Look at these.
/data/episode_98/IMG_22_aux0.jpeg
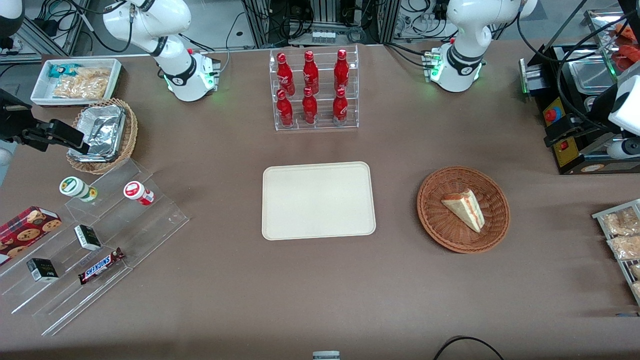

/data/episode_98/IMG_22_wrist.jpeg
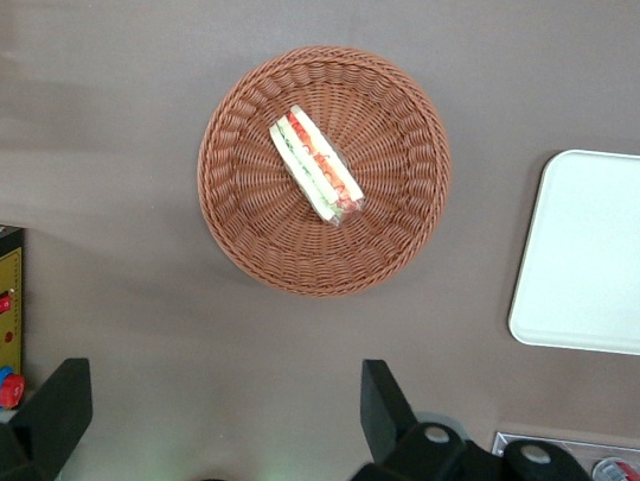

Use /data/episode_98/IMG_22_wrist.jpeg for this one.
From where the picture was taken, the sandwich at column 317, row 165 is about 49.3 centimetres away.
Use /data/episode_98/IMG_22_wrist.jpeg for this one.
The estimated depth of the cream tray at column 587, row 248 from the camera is 60.1 centimetres.
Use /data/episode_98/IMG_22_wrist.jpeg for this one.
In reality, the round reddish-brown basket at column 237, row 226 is 29.2 centimetres wide.
